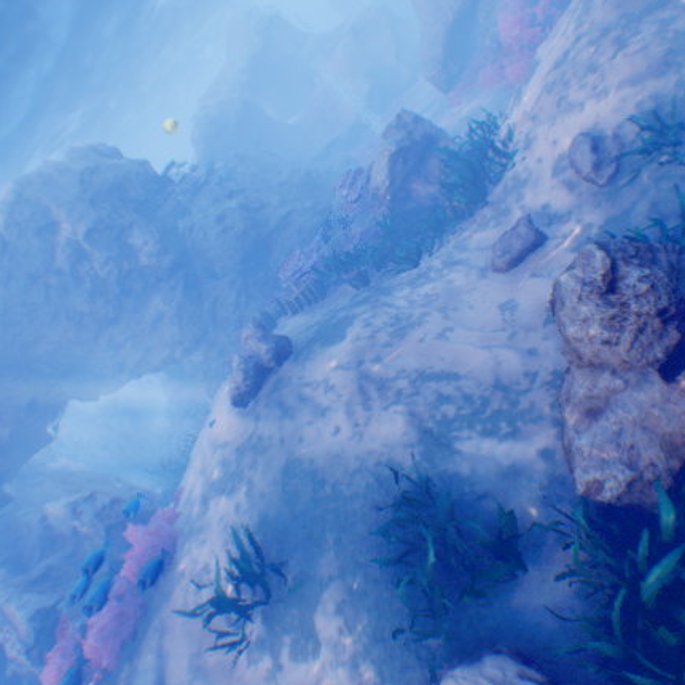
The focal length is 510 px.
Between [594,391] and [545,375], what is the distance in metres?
1.95

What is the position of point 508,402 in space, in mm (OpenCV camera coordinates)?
(2449, 843, 7533)

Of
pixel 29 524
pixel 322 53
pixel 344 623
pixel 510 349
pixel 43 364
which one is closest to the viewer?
pixel 344 623

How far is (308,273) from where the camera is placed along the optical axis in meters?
14.2

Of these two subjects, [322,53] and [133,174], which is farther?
[322,53]

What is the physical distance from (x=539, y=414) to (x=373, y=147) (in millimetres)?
19226

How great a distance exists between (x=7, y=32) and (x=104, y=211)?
234 inches

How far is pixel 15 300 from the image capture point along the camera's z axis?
1516cm

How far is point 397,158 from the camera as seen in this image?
13777mm

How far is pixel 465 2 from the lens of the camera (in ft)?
56.9

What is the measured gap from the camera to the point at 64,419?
90.0 feet

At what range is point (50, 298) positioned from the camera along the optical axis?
50.9ft

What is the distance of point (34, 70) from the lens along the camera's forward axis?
18108 mm

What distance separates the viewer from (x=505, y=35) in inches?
582

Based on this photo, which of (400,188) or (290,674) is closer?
(290,674)

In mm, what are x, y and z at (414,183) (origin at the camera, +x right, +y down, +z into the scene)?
(2096, -4610, 14300)

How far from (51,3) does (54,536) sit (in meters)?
16.1

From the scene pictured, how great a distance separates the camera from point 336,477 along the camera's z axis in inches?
330

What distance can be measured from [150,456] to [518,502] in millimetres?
22713

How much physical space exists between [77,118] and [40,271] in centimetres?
1547

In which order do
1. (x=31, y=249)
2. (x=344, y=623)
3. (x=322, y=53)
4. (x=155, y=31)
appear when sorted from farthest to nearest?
(x=322, y=53) → (x=155, y=31) → (x=31, y=249) → (x=344, y=623)

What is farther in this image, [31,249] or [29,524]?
[31,249]

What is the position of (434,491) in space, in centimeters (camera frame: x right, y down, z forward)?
(125, 198, 707)
